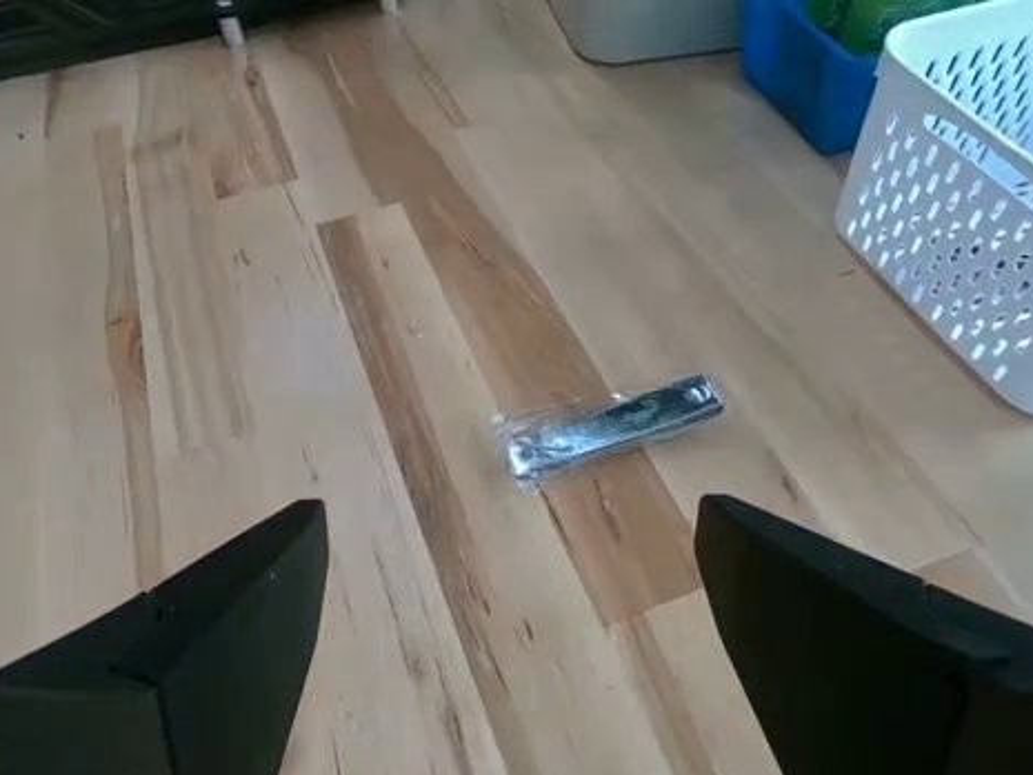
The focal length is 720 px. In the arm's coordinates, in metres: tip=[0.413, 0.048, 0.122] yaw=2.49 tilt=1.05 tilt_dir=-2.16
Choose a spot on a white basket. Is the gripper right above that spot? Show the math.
White basket: pixel (998, 192)
Going straight down, the gripper lands at: (538, 743)
Gap right in the image: about 0.168 m
Gap up in the image: about 0.153 m
Image right, in the arm's axes = (cos(yaw), sin(yaw)) = (cos(2.49), sin(2.49)) = (-0.795, 0.606)
Image up, in the arm's axes = (-sin(yaw), cos(yaw)) = (-0.606, -0.795)
Move = gap right * image right + gap up * image up = 0.168 * (-0.795, 0.606) + 0.153 * (-0.606, -0.795) = (-0.226, -0.020) m
Goal = tip + move = (0.413, 0.048) + (-0.226, -0.020) = (0.187, 0.028) m
Distance to move = sqrt((-0.226)^2 + (-0.020)^2) = 0.227 m
Lined up (within 0.02 m)? 0.227 >= 0.02, so no
